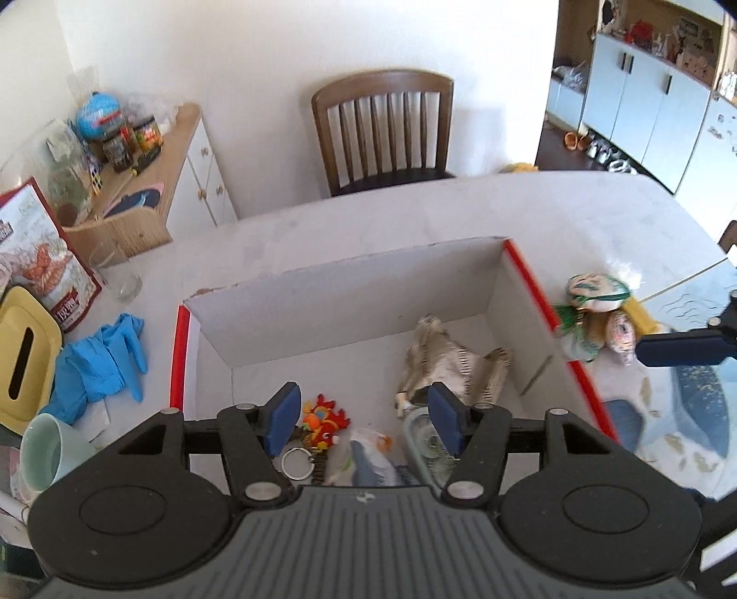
> So how far away from us is the surface at [215, 389] in this picture in m?
0.278
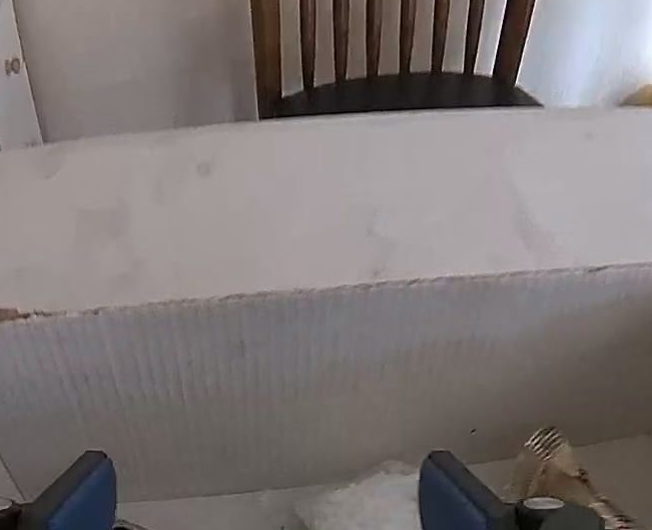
> So how far away from us is the surface at [459, 204] in this picture in m?
0.426
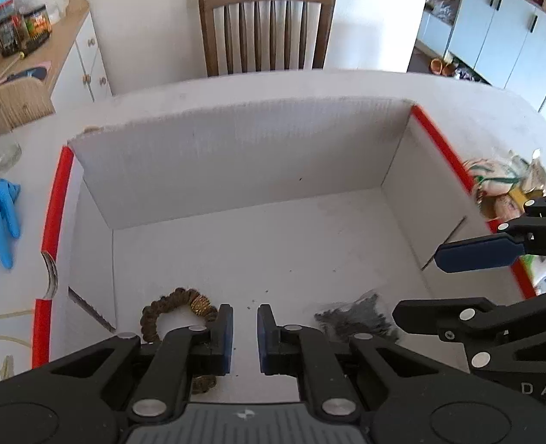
> So how far away from us is the surface at [139, 21] in this picture in m?
0.825
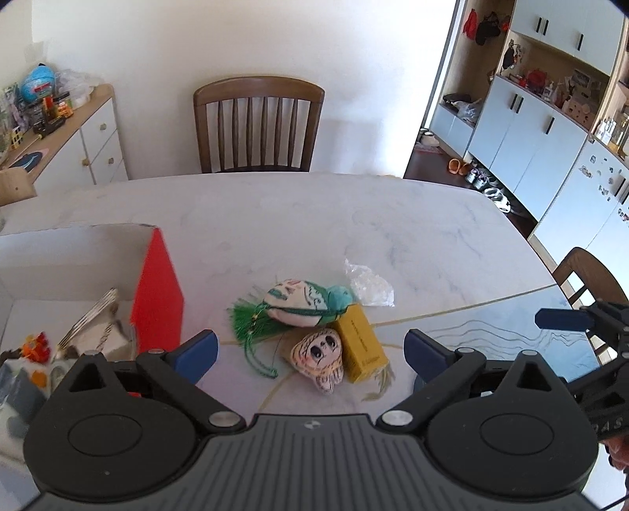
> So how far away from us is the surface at [139, 313] in this picture in m?
0.174
